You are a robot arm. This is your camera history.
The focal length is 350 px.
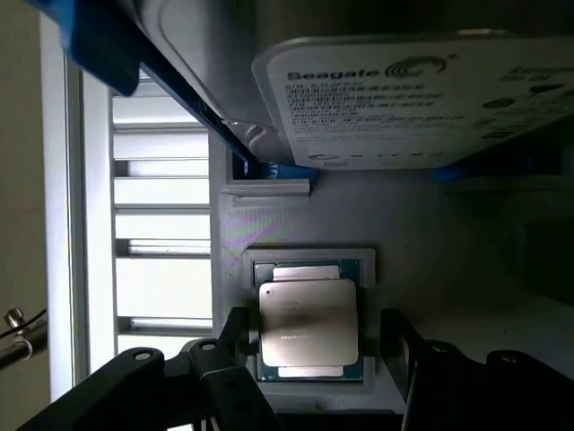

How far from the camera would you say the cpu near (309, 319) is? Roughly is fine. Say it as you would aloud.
six inches
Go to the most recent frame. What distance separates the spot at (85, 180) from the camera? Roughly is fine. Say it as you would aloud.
seven inches
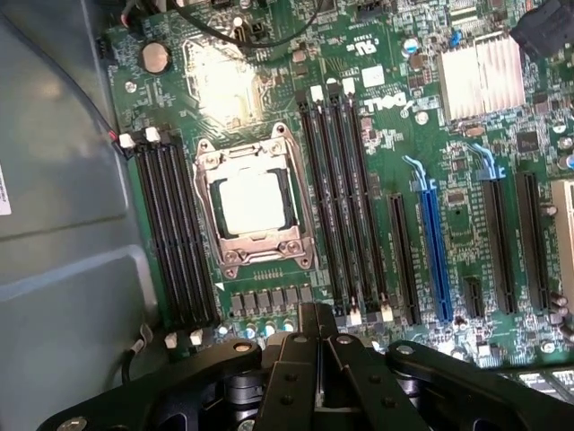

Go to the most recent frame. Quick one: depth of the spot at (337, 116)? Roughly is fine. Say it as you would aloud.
nine inches
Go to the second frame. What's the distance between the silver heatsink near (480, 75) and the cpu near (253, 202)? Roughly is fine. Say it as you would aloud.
six inches
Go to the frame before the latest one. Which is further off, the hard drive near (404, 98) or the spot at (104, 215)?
the spot at (104, 215)
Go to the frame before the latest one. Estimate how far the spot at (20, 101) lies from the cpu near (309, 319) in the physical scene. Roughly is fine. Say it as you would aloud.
twelve inches
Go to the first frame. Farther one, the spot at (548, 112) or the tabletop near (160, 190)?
the tabletop near (160, 190)
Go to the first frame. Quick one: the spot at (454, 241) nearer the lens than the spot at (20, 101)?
yes
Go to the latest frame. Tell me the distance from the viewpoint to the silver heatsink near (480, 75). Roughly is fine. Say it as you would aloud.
eight inches
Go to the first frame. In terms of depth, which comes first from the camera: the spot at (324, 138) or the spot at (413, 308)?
the spot at (324, 138)
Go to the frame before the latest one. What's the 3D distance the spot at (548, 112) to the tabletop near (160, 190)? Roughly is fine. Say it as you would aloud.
six inches
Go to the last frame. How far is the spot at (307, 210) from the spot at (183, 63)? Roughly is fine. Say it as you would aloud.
five inches
